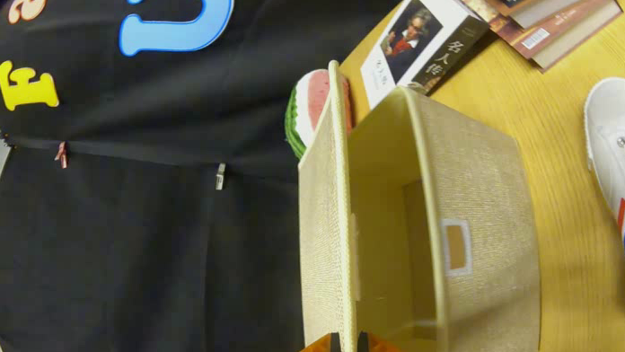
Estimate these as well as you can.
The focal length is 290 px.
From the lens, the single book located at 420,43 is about three hundred seventy millimetres away.
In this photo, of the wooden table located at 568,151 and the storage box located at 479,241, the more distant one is the wooden table.
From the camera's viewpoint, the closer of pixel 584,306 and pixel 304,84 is pixel 584,306.
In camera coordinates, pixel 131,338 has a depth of eight hundred four millimetres.
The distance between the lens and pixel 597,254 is one hundred sixty-four millimetres.
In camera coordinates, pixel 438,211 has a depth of one hundred sixty-eight millimetres.
